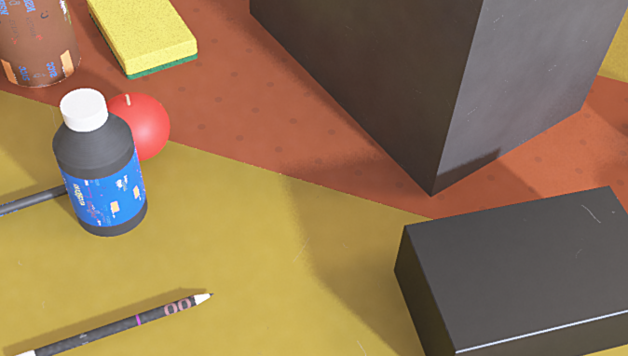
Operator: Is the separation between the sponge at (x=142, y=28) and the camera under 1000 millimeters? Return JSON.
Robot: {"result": true}
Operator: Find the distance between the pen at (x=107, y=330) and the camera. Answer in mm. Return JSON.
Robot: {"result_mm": 544}
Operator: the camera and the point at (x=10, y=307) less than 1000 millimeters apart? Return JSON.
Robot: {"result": true}
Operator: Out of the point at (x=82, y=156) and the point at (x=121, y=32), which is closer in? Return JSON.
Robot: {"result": "point at (x=82, y=156)"}
